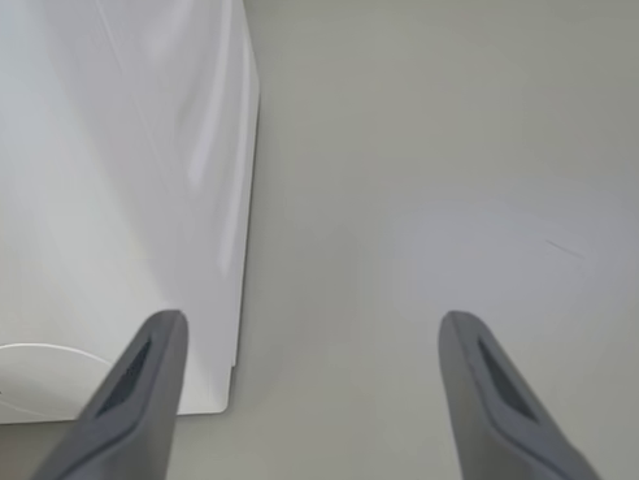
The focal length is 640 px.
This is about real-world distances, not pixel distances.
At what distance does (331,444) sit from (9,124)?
310 millimetres

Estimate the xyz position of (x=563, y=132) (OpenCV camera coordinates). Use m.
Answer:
(0.241, -0.107, 0.638)

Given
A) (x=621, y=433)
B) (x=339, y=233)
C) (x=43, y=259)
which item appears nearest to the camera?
(x=43, y=259)

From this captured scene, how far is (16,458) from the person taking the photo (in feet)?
1.564

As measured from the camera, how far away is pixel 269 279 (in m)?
0.561

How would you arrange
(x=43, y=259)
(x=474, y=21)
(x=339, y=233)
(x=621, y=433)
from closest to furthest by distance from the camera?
(x=43, y=259), (x=621, y=433), (x=339, y=233), (x=474, y=21)

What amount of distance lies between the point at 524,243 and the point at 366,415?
205 mm

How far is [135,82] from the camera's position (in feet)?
1.039

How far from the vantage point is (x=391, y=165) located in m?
0.636

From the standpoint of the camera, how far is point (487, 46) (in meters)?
0.745

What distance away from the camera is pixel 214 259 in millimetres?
461

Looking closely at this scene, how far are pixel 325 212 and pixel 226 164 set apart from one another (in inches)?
5.00

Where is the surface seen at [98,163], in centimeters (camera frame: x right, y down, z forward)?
(-9.7, -3.4, 27.6)

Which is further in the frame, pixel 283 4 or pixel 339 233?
pixel 283 4

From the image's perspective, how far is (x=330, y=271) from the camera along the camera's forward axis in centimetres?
55.9

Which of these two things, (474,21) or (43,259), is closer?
(43,259)

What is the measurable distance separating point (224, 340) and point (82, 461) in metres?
0.399

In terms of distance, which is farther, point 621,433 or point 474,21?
point 474,21

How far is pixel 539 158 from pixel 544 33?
214 millimetres

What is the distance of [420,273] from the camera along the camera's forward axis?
545 mm

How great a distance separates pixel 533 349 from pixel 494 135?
245 mm

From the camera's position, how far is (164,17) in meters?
0.366

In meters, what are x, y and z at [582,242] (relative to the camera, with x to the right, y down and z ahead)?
(0.222, 0.002, 0.546)
